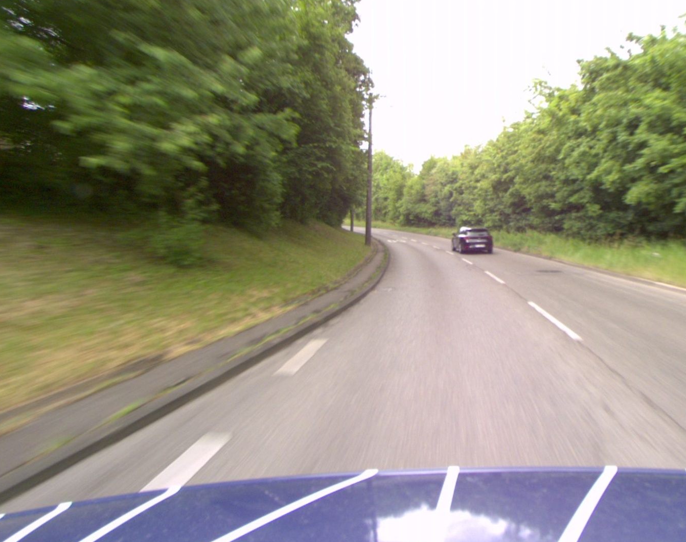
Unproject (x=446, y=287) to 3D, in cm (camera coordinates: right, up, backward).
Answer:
(279, -45, -1197)

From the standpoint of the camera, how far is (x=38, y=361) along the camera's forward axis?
18.6 ft

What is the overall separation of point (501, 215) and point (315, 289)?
2506cm

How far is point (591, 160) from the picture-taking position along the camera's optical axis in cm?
1555

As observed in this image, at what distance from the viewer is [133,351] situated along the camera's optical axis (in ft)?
20.3

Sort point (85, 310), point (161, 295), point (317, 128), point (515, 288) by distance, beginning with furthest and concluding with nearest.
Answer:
point (317, 128) → point (515, 288) → point (161, 295) → point (85, 310)

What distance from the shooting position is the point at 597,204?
17.3 m

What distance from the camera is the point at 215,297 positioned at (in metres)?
8.81

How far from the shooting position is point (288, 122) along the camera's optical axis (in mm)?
9140

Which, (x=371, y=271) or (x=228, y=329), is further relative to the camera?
(x=371, y=271)

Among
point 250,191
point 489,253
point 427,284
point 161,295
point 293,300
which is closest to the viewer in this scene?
point 161,295

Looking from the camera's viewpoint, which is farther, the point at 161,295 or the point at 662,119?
the point at 662,119

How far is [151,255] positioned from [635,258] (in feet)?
38.5

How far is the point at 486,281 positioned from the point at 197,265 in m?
7.35

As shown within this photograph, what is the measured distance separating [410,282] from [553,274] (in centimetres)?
462

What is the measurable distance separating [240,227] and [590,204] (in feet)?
47.3

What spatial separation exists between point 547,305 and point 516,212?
26793mm

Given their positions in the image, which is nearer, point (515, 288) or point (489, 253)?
point (515, 288)

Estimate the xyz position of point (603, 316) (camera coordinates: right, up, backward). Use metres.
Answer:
(4.52, -0.83, -7.32)

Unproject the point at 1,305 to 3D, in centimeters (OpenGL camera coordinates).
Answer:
(-388, -37, -675)

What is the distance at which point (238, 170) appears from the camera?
13.8m

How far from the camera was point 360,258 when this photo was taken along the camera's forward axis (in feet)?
67.3

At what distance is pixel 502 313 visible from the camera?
832 cm
